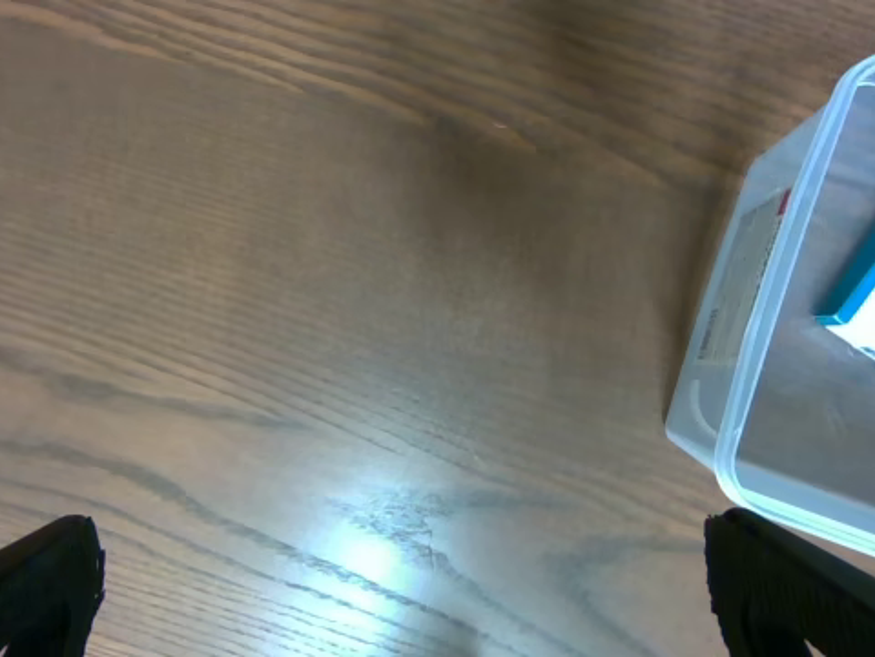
**Question:** If the gripper moves 5 inches in the direction it points, is it still short of the container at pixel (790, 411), or not?
1) No 2) Yes
**Answer:** 2

**Question:** how far sideways is the container from the tool tip
1) right by 8 inches 2) left by 8 inches
**Answer:** 1

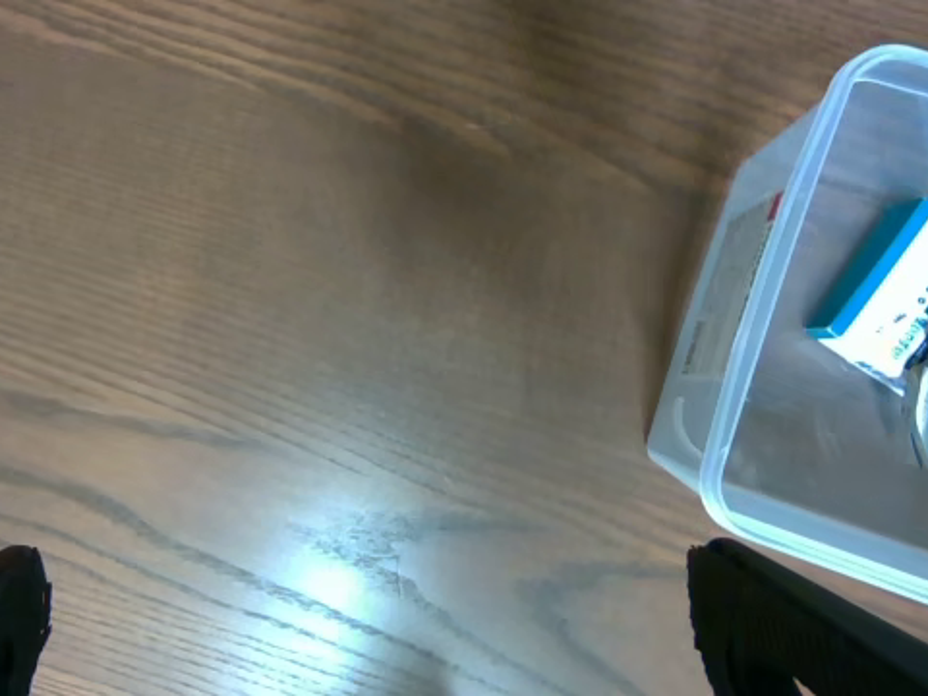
**Question:** If the gripper moves 20 inches in the direction it points, is it still short of the container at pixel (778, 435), or not?
1) No 2) Yes
**Answer:** 1

**Question:** how far sideways is the container from the tool tip
1) left by 8 inches 2) right by 8 inches
**Answer:** 2

